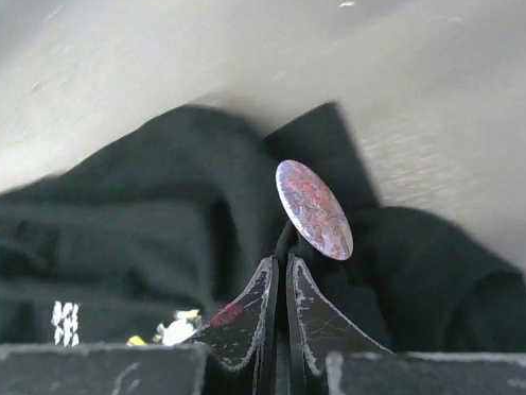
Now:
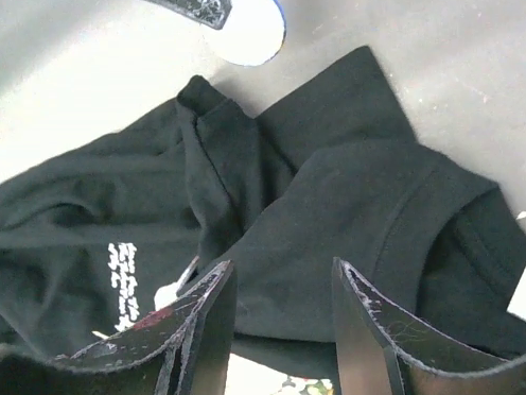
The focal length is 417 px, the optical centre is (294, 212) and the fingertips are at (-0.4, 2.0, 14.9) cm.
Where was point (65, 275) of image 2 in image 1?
[3, 327]
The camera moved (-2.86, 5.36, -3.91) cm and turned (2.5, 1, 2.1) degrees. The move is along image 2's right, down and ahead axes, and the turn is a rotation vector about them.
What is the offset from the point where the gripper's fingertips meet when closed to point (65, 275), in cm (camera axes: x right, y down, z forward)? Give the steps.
Same point in image 1: (3, 327)
Lens distortion: small
Corrected for the turn = (3, 327) rotated by (-2.5, -1, -2.1) degrees = (-7, 359)
Disparity in y = 359 - 275 = 84 px
Pixels from centre = 359 - 212 = 147 px
Depth = (focal length * move down - pixels from centre * move ahead) / disparity = (417 * 5.36 - 147 * (-3.91)) / 84 = (2235.12 - (-574.77)) / 84 = 2809.89 / 84 = 33.5 cm
Right of the camera ~ -18.6 cm
Down from the camera ~ 5.1 cm
Offset = (right, down, depth) - fingertips = (-18.6, 5.1, 33.5) - (-0.4, 2.0, 14.9) = (-18.2, 3.1, 18.6) cm
Between the fingers? no
